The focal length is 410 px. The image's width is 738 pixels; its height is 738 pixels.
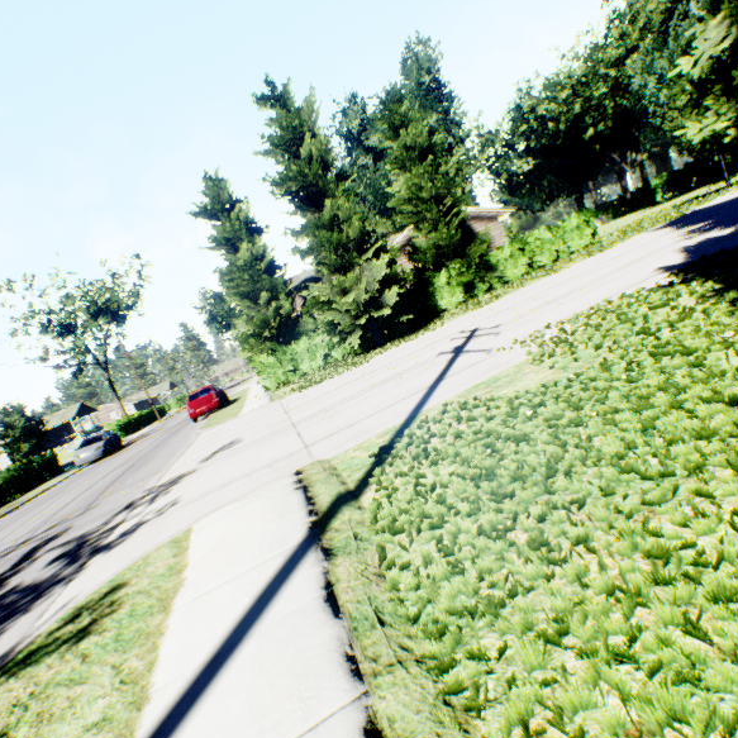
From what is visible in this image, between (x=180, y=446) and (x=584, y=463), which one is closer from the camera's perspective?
(x=584, y=463)

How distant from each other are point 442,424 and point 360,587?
101 inches

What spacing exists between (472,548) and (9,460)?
2881 inches

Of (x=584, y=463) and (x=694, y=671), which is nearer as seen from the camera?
(x=694, y=671)

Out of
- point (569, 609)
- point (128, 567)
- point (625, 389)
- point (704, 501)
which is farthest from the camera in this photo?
point (128, 567)

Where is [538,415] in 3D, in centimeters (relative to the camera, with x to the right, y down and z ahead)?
(167, 47, 404)

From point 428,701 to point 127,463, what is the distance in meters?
17.9

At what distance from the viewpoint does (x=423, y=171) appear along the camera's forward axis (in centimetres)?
2217

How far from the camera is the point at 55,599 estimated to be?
177 inches

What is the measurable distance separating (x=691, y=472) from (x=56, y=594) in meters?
6.37

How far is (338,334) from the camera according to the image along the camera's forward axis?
18.4 m

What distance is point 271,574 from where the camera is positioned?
295cm

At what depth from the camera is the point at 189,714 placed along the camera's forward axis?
196 centimetres

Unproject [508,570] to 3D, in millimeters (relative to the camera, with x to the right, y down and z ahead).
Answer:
(755, 1100, 2201)

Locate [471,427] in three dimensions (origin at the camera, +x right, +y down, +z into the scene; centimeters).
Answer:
(110, 64, 439)

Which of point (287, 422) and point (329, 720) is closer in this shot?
point (329, 720)

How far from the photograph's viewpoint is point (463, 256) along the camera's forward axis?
22636 mm

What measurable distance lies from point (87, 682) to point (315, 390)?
437 inches

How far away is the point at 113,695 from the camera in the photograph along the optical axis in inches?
91.5

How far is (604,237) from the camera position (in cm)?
2985

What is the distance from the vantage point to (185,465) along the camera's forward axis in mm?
9486

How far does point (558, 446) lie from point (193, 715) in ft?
9.56

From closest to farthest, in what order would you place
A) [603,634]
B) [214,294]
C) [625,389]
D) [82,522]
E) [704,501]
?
[603,634], [704,501], [625,389], [82,522], [214,294]
